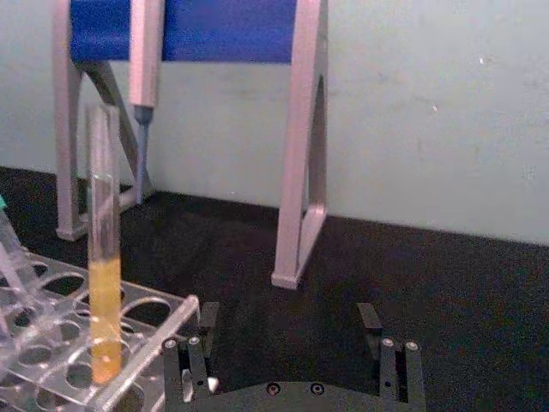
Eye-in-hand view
If you stretched a string from the tube seen at (105, 258) straight to the spot at (173, 193), how long would it be? 35.0 cm
Can you tell if the tube seen at (105, 258) is more than 46 cm away from the camera? no
How far back from the lens is the spot at (127, 80)? 51.0 cm
Pick the farther one: the spot at (101, 193) or the spot at (68, 214). the spot at (68, 214)
How far off is the spot at (93, 218) from whoever took this picture? 20.3 cm
